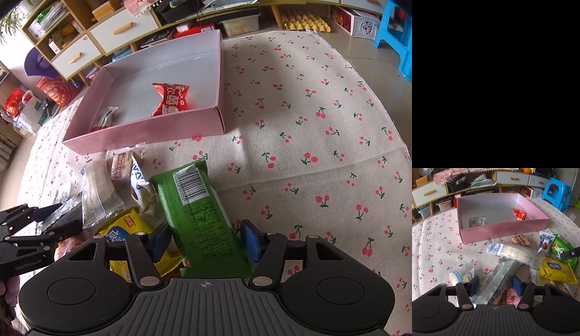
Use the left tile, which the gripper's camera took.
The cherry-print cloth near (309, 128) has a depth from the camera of 185 mm.
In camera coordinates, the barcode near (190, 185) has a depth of 147 mm.
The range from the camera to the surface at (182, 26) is 795 mm.
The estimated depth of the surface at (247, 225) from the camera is 116 mm.
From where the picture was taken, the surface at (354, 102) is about 171 mm away.
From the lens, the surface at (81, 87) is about 1159 mm away.
